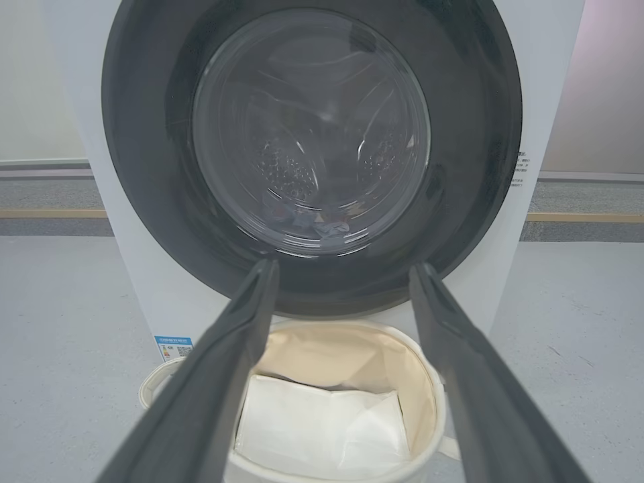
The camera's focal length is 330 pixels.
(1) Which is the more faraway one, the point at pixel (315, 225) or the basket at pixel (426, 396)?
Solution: I think the point at pixel (315, 225).
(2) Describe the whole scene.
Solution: A white front-loading washing machine with a large, dark-rimmed round door stands on a light grey floor. In front of it is a pale, soft-looking basket with a white lining or piece of material inside. Two dark gripper fingers extend into view from the bottom of the photo.
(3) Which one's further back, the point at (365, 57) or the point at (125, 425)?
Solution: The point at (125, 425).
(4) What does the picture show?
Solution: A gripper's two dark fingers reach toward a front-loading washing machine with a pale basket in front of it.
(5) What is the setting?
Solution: A room with a light grey floor.
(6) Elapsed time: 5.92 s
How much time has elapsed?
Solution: The elapsed time is 5.92 s.
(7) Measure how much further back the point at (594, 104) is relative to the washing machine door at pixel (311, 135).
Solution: 69 cm.
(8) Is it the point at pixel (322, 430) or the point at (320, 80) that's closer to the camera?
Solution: The point at (320, 80) is nearer.
